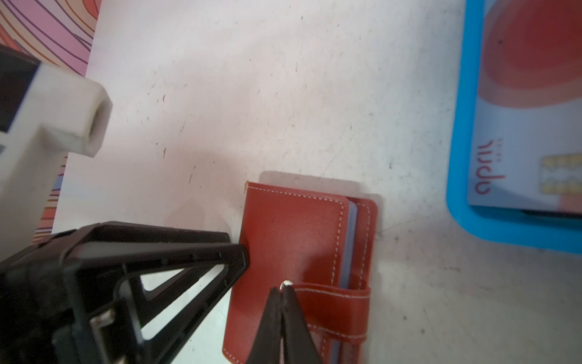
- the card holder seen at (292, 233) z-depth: 112 millimetres.
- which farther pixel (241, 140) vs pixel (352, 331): Pixel (241, 140).
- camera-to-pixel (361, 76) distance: 122 millimetres.
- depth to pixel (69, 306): 74 millimetres.
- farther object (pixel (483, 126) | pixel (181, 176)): Pixel (181, 176).
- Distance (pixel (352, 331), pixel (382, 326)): 23 millimetres.
